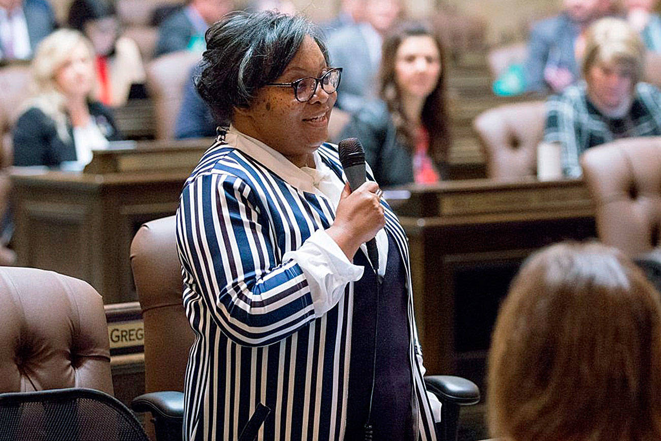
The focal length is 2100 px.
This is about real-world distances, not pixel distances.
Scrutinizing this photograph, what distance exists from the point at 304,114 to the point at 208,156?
0.57ft

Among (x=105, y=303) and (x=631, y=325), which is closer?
(x=631, y=325)

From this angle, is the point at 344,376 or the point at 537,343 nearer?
the point at 537,343

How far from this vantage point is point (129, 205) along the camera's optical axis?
782 centimetres

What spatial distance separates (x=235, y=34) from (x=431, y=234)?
359 centimetres

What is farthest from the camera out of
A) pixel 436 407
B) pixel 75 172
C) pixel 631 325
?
pixel 75 172

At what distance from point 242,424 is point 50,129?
229 inches

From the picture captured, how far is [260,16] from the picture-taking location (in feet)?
11.1

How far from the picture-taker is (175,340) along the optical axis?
13.7ft

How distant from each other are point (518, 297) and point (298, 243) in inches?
49.2

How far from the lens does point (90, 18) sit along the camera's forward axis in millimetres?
10758

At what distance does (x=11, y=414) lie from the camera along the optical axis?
3.16 metres

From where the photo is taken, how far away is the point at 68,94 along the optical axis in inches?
360

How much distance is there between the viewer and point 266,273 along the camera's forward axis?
10.1 ft

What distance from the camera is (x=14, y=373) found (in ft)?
11.7

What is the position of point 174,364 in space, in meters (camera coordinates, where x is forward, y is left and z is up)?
(4.14, 0.31, -0.28)

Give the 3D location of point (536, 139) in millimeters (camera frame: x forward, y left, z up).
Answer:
(9250, -909, 358)

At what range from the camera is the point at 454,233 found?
6949mm

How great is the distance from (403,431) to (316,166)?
0.48m

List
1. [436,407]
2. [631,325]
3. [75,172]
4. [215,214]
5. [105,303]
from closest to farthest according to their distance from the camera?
1. [631,325]
2. [215,214]
3. [436,407]
4. [105,303]
5. [75,172]

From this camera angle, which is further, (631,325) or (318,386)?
(318,386)

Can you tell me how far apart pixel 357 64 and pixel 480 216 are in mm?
3431

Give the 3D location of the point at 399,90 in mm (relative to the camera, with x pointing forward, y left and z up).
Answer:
(7609, -250, 473)
